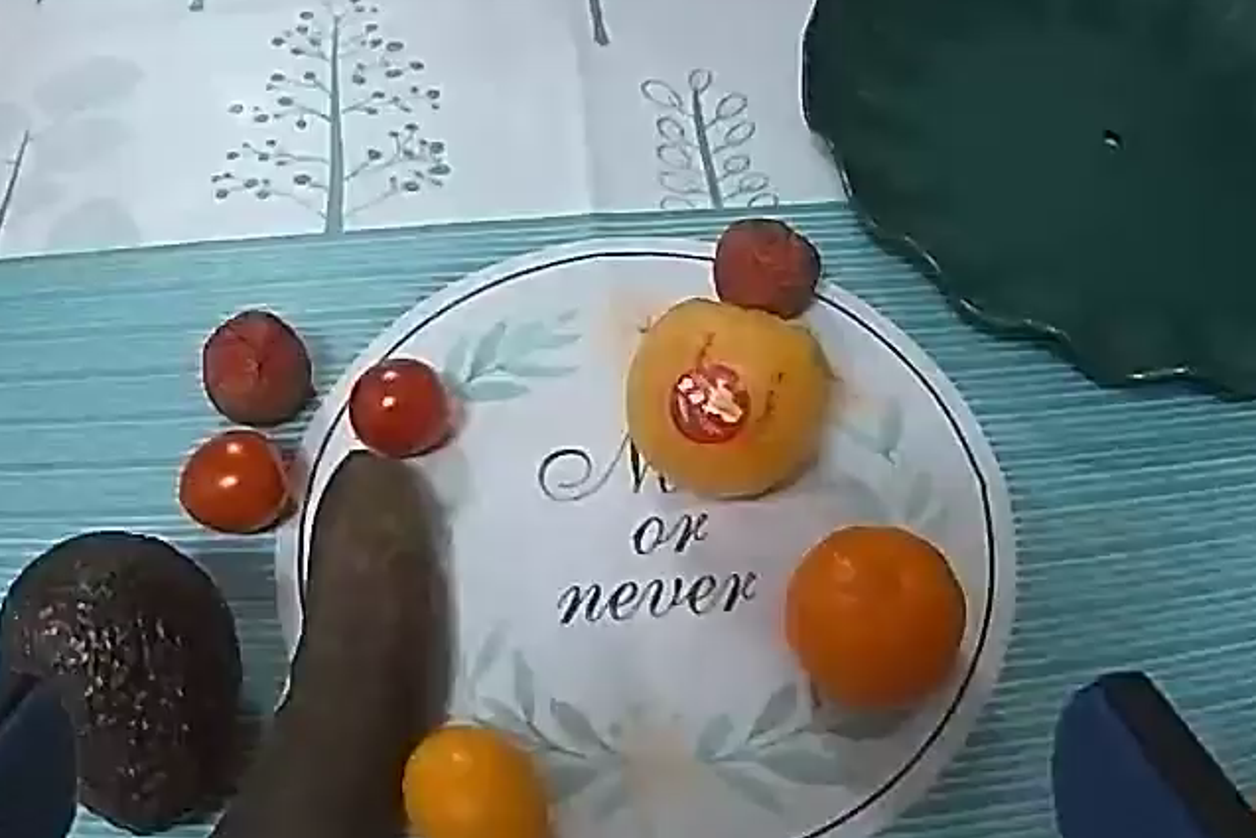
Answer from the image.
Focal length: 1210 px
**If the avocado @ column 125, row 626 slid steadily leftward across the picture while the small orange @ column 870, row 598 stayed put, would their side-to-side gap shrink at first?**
no

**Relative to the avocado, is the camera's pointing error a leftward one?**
no

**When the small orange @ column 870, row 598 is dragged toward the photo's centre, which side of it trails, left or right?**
right

